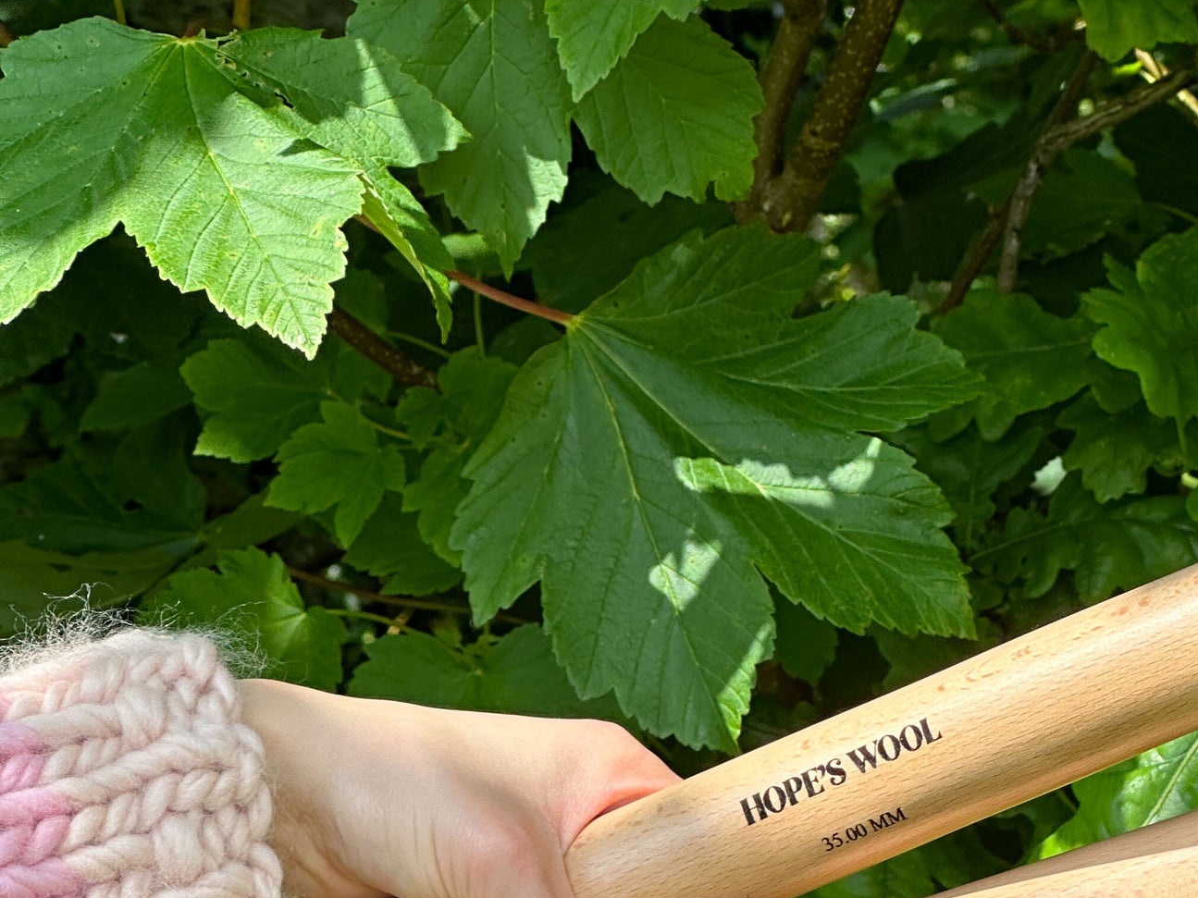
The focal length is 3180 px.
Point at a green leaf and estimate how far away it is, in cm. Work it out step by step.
Position in the image: (710, 477)
Opposite edges: (485, 612), (925, 338)
Apparent span = √((925 - 485)² + (612 - 338)²) = 518 px
Actual span ≈ 16.0 cm
Depth = focal length × actual span / apparent span = 3180 × 16.0 / 518 = 98.2 cm
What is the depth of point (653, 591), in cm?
96.3
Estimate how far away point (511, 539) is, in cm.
98.2
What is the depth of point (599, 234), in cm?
117.5
